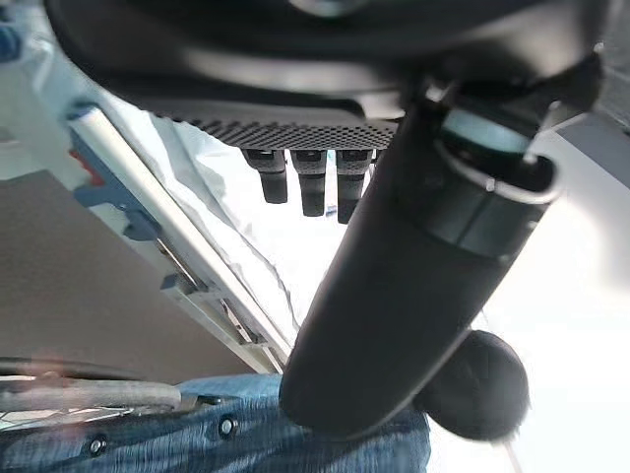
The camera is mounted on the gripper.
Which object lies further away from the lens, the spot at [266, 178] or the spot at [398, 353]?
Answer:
spot at [266, 178]
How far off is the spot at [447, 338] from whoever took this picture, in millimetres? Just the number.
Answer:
65
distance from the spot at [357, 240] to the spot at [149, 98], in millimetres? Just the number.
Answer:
45
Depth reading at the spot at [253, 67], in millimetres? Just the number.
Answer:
47
